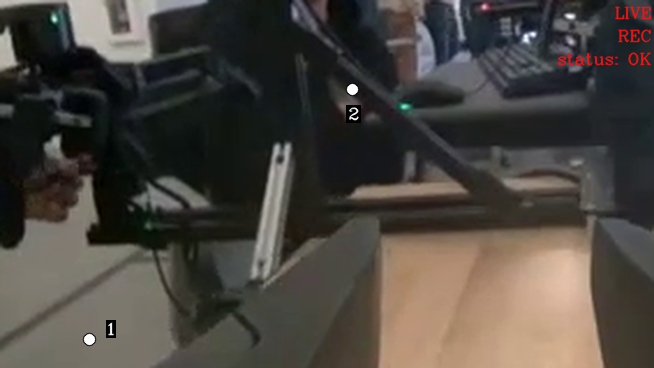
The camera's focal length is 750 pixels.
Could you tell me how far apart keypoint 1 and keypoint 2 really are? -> approx 91.6 in
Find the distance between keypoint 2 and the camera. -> Keypoint 2 sits about 31.0 in away.
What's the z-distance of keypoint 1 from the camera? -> Somewhere near 112.2 in.
